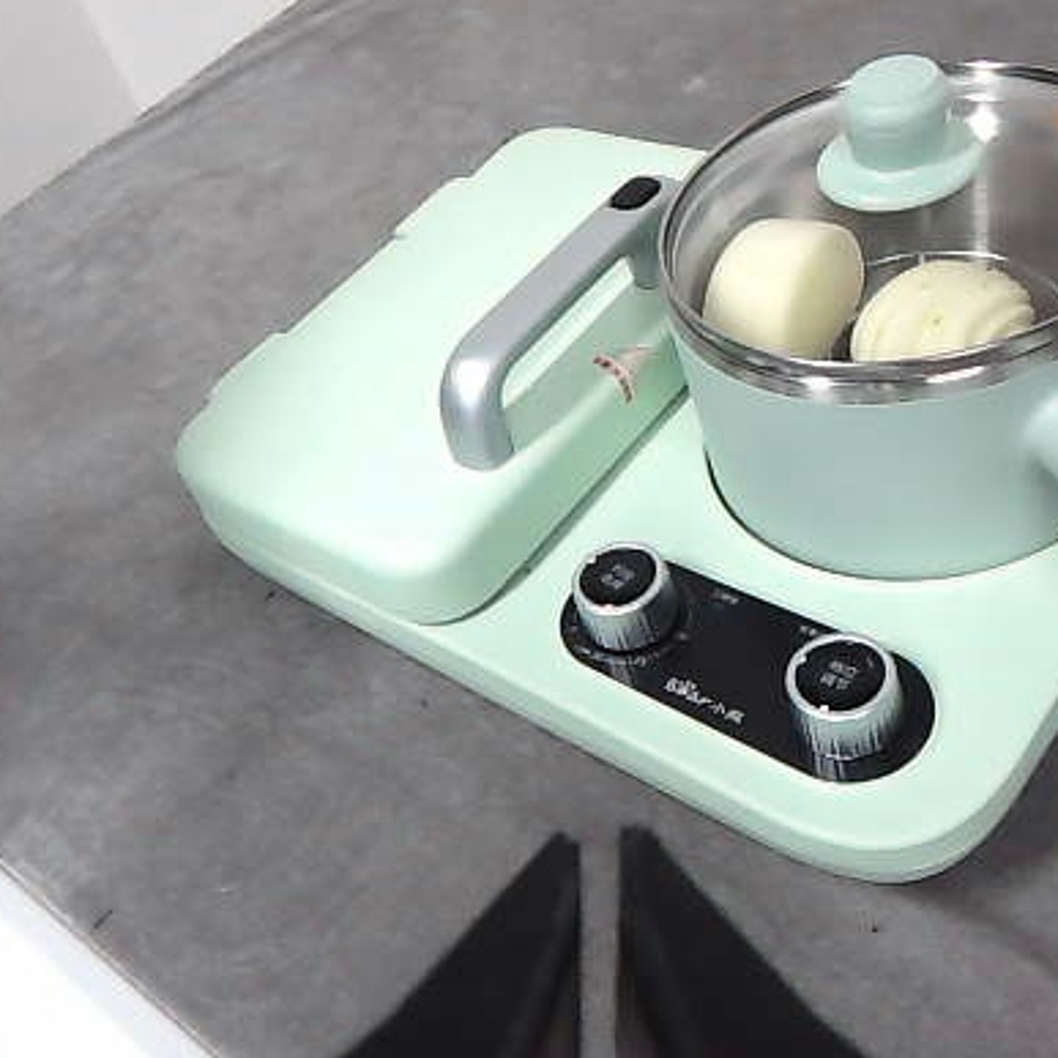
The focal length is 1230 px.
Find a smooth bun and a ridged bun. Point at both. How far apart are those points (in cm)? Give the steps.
Smooth bun: at (783, 285), depth: about 41.1 cm
Ridged bun: at (947, 310), depth: about 38.5 cm
Offset in the image plane: about 4.9 cm
Depth offset = 41.1 - 38.5 = 2.6 cm
Total distance = sqrt(offset in the image plane^2 + depth offset^2) = sqrt(4.9^2 + 2.6^2) = 5.5 cm
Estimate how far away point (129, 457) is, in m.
0.651
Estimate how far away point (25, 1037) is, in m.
0.437
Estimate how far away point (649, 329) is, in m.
0.472
